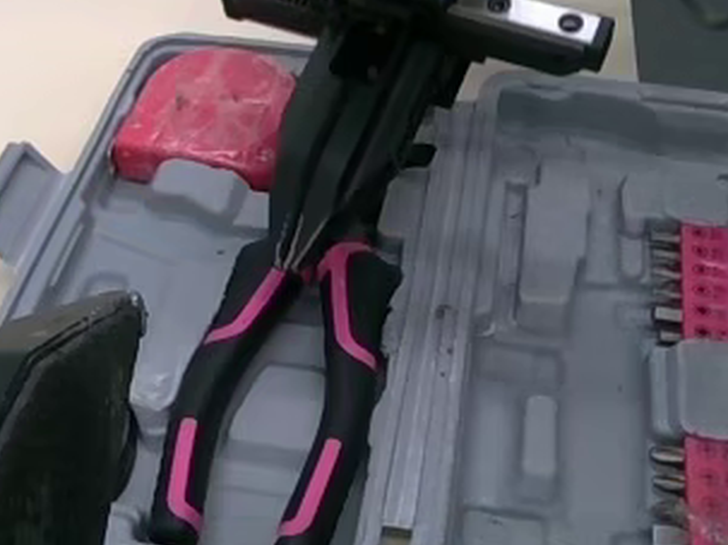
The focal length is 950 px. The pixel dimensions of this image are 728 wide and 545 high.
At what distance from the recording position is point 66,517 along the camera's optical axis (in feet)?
0.259

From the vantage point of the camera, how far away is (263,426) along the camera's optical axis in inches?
10.51

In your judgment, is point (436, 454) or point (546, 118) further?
point (546, 118)

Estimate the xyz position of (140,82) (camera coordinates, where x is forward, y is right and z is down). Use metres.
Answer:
(0.342, -0.080, -0.069)

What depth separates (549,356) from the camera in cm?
28.1

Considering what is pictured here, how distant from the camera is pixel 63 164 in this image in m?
0.345

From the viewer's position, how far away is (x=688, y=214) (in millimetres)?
298

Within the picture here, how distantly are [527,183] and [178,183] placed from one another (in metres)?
0.115

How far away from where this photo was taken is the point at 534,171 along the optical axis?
1.044 ft

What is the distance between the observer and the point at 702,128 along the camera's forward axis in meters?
0.330

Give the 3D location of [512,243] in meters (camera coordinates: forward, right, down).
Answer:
(0.302, 0.048, -0.009)

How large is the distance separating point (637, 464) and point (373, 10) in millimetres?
144

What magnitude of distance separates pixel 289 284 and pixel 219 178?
0.050 metres

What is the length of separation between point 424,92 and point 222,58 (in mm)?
101

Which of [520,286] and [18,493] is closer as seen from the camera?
[18,493]

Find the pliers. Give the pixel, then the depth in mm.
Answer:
(222, 385), 263 mm

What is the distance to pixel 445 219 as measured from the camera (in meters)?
0.296
